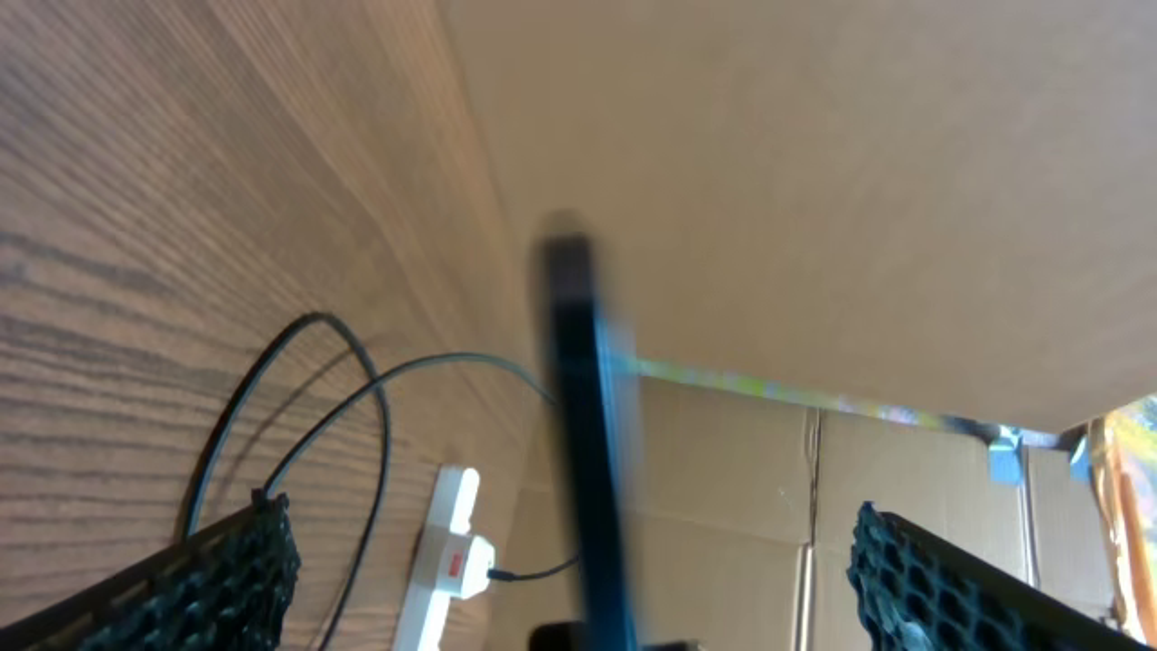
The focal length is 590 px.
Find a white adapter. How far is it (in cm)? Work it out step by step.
Position in the image: (456, 554)
Endpoints: (415, 554), (487, 573)
Size in pixels = sqrt((487 - 415)**2 + (573 - 554)**2) = 74 px
Actual size ~ 6.3 cm
Depth = focal length * actual size / size in pixels = 590 * 6.3 / 74 = 50.2 cm
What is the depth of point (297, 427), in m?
0.303
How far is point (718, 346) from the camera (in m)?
0.826
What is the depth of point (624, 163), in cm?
51.1
